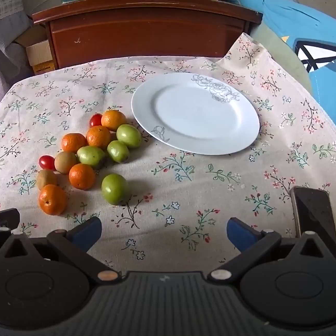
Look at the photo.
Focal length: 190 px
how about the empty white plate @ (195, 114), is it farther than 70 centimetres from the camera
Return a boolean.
false
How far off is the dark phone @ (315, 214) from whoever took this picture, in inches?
It's about 7.4 inches away.
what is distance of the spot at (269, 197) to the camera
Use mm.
I'd estimate 213 millimetres.
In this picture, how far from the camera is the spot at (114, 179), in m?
Around 0.184 metres.
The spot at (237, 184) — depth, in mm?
Maybe 221 millimetres.
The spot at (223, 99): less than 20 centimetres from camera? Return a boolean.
false
